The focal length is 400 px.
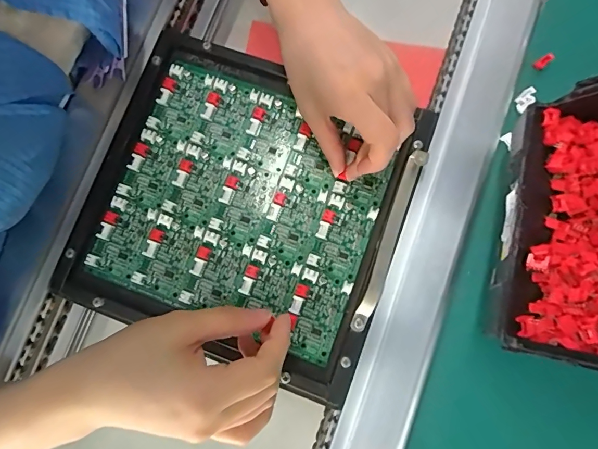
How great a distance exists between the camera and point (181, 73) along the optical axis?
319mm

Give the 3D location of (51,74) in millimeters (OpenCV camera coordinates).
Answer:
(-159, -96, 242)

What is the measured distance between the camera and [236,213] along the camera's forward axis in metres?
0.304

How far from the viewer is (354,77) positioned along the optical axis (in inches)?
9.34

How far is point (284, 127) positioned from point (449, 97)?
0.130 m

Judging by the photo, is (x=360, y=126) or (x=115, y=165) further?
(x=115, y=165)

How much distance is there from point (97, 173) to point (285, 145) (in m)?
0.150

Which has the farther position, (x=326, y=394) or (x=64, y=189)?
(x=64, y=189)

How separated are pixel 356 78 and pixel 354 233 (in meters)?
0.114

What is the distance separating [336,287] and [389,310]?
1.58 inches

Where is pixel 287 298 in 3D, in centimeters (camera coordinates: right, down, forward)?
(-1.0, 5.5, 29.3)

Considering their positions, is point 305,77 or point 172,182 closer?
point 305,77

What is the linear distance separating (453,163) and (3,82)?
299 millimetres

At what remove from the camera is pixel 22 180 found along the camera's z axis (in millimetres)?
230

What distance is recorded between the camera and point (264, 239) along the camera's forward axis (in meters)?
0.298

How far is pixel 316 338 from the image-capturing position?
289 millimetres

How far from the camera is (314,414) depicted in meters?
0.382

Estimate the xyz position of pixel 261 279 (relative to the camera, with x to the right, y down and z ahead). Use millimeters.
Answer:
(-29, 41, 296)

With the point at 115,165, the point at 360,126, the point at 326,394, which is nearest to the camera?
the point at 360,126

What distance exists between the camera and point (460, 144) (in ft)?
1.030

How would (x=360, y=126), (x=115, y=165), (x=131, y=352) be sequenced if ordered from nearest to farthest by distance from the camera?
(x=131, y=352) → (x=360, y=126) → (x=115, y=165)

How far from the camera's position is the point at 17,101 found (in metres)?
0.209

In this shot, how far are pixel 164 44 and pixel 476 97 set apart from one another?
253 millimetres
